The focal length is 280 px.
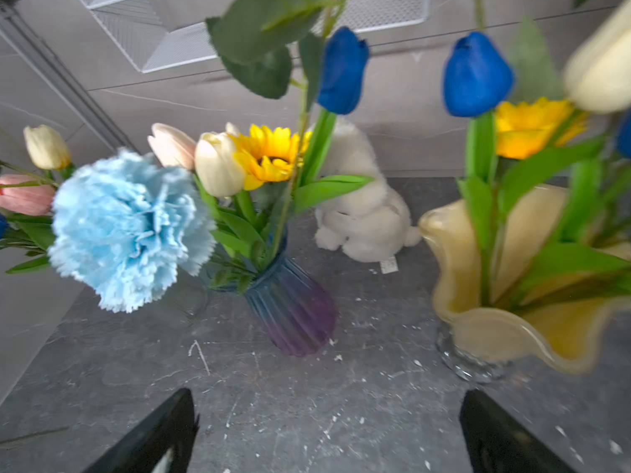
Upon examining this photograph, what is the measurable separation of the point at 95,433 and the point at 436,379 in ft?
1.697

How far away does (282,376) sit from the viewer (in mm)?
421

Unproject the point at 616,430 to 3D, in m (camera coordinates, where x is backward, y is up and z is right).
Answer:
(-0.283, -0.197, 0.330)

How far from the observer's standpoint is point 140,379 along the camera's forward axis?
1.589ft

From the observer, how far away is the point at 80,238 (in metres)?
0.126

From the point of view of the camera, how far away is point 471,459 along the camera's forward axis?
87mm

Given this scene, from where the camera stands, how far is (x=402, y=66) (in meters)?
0.440

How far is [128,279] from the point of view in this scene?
126 millimetres

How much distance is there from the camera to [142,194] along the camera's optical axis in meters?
0.128

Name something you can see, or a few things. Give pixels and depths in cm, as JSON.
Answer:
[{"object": "white plush rabbit", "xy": [359, 214], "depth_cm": 35.0}, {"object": "pale-blue carnation", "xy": [129, 228], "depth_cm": 12.7}, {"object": "cream wavy vase", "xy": [512, 333], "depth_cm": 18.0}]

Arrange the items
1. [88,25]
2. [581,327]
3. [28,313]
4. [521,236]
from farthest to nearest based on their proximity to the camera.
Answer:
[28,313] → [88,25] → [521,236] → [581,327]

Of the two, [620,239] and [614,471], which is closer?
[620,239]

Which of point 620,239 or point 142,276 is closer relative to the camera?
point 142,276

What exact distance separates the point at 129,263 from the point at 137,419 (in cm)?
44.9

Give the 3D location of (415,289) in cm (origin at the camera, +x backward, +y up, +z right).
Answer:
(-43.4, -7.9, 16.0)

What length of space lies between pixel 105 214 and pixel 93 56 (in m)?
0.680

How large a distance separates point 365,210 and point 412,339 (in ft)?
0.631

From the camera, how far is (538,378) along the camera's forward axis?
12.90 inches
